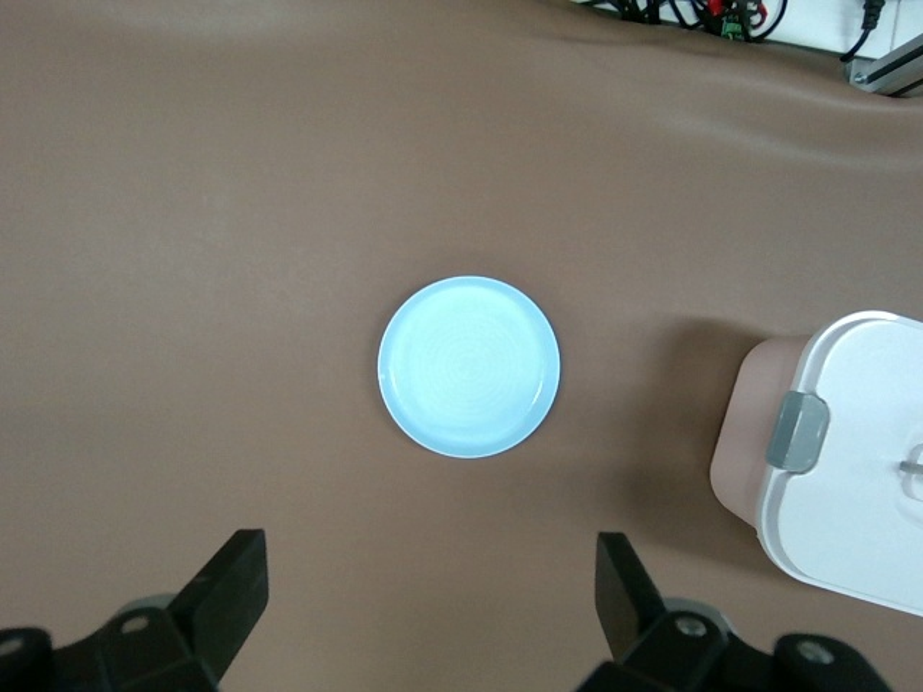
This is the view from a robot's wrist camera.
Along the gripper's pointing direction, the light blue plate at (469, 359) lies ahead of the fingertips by 42 cm.
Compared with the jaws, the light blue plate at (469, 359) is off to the right.
